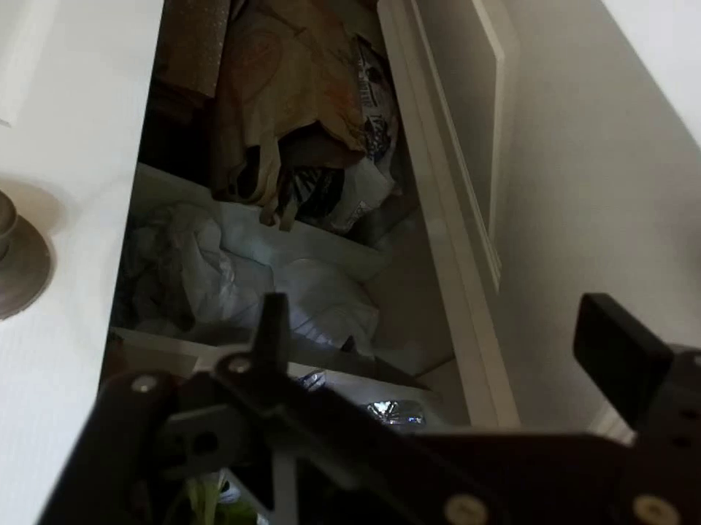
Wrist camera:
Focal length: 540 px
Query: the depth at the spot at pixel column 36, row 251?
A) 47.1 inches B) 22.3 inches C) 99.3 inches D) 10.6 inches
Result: D) 10.6 inches
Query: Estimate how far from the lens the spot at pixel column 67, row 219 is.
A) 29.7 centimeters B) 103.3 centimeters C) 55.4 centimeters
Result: A) 29.7 centimeters
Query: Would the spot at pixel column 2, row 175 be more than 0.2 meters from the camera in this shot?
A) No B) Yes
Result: B) Yes
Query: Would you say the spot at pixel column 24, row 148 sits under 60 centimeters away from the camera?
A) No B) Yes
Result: B) Yes
